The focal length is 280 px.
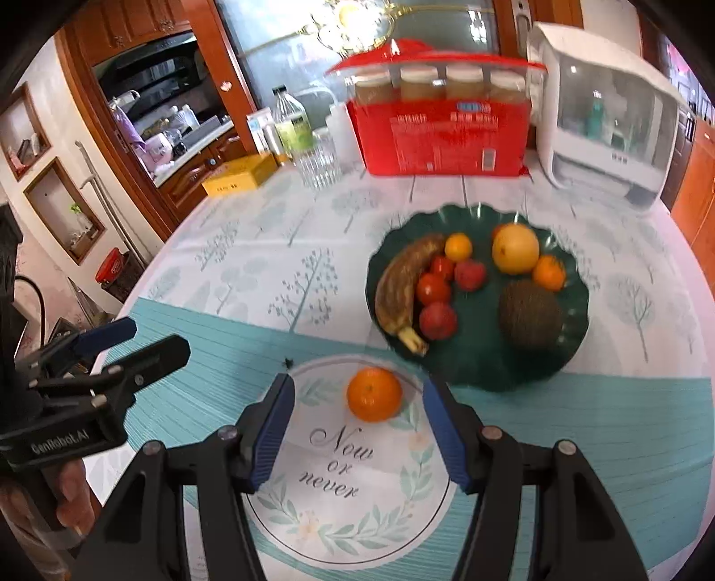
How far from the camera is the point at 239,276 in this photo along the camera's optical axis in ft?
1.214

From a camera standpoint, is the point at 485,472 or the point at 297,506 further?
the point at 297,506

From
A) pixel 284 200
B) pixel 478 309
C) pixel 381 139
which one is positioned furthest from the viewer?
pixel 284 200

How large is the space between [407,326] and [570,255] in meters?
0.213

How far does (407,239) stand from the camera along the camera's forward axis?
0.308 m

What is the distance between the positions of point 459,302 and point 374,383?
122mm

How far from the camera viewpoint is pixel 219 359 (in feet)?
0.963

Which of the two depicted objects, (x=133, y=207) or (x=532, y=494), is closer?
(x=532, y=494)

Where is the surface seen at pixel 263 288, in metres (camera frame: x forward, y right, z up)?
(0.344, -0.125, 0.025)

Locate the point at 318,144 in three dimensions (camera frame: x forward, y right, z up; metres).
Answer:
(0.502, -0.086, 0.348)

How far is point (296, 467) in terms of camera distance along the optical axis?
20.9 cm

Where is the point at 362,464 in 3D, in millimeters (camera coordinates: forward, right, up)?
(201, 3, -131)

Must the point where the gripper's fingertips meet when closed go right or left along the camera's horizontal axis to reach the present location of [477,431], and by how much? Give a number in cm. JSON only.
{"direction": "right", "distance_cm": 3.7}

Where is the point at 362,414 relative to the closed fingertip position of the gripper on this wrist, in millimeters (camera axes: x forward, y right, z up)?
(75, 2, -48)

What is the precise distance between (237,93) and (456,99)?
0.561m

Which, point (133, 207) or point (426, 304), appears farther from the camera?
point (133, 207)

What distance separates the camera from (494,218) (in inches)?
11.88

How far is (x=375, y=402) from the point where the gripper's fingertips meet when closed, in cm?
8.0

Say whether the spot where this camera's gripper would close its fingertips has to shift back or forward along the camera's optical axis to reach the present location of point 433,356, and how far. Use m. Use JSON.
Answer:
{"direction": "forward", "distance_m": 0.094}

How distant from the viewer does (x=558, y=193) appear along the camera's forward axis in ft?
1.110

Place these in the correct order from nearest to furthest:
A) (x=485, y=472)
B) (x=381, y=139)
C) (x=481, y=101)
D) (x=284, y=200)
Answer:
(x=485, y=472) → (x=481, y=101) → (x=381, y=139) → (x=284, y=200)

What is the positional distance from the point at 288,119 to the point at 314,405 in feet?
1.803

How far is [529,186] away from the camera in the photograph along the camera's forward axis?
36.1 cm

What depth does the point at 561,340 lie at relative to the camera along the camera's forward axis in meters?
0.196

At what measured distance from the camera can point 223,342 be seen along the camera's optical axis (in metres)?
0.307

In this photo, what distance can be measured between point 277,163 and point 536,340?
64.9 centimetres

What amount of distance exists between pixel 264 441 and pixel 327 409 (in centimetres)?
16.8
